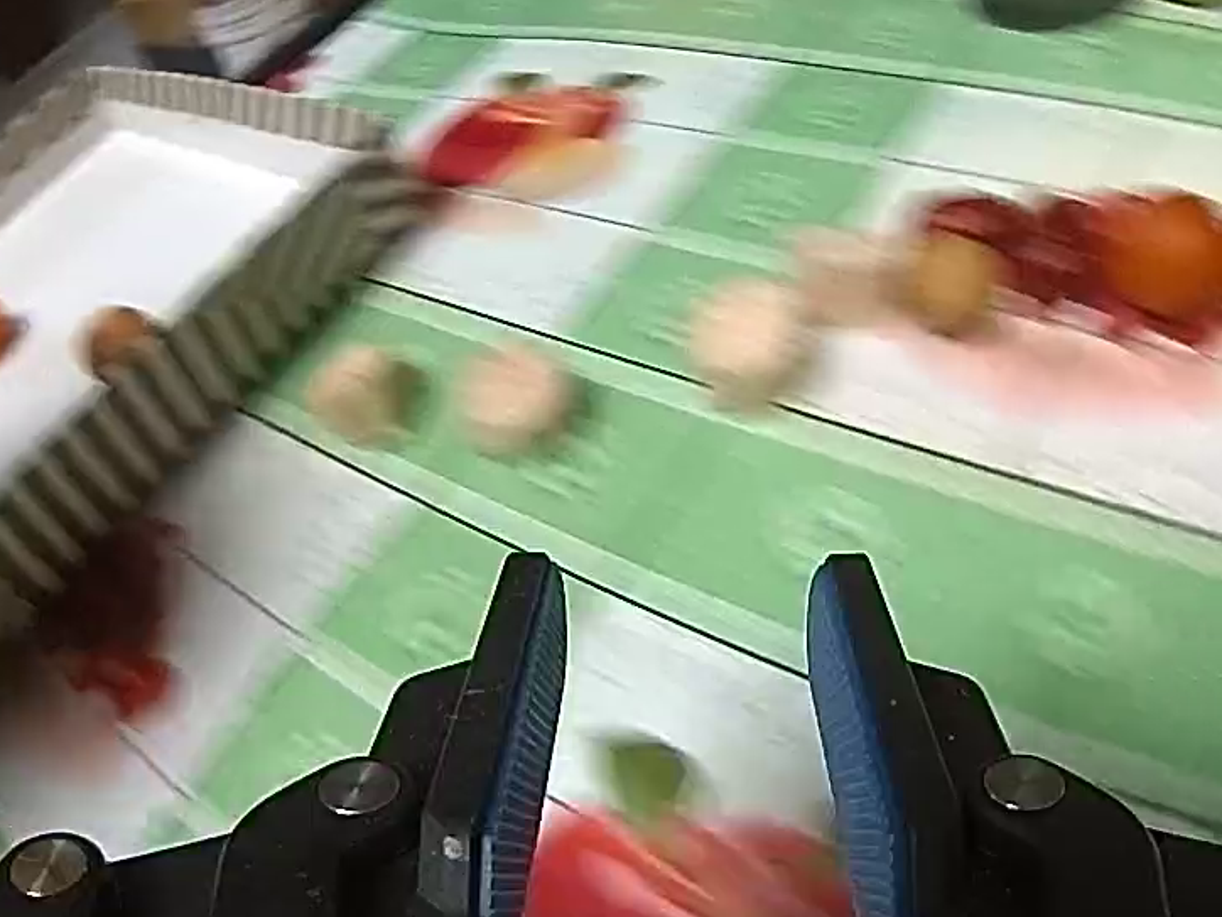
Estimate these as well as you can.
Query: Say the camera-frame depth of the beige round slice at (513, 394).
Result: 9.8 in
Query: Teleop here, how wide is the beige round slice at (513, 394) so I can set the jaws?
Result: 1.2 in
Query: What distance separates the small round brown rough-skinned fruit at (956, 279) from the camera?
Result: 9.4 in
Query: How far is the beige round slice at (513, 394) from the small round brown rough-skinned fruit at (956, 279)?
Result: 4.3 in
